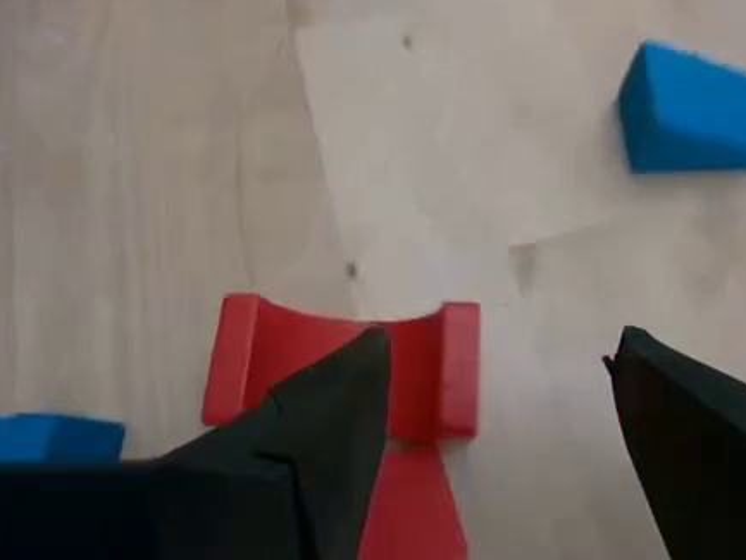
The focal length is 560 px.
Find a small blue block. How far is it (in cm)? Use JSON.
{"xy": [712, 109], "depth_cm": 16.1}
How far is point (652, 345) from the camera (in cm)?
9.7
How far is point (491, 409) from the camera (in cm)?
14.8
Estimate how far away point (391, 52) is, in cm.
19.0
